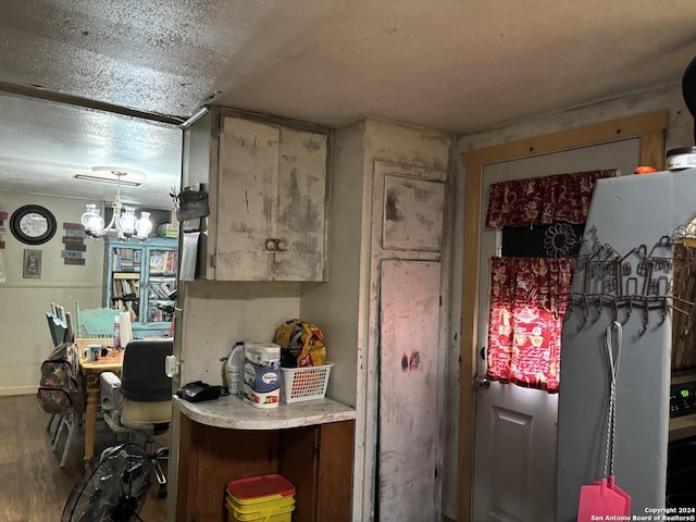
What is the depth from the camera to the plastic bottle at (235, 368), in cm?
266.8
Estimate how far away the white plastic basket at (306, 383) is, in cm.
260.7
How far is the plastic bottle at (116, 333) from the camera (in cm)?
464.8
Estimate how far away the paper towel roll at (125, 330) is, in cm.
461.7
